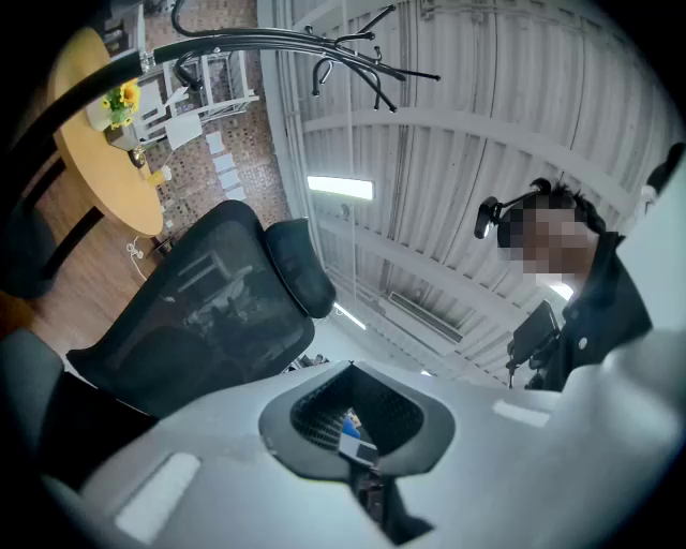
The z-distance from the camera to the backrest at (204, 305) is 1 foot.
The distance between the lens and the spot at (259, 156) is 6 feet.
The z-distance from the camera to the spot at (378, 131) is 5 feet.
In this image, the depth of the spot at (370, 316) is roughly 11 feet.
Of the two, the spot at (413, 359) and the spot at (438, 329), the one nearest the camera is the spot at (438, 329).
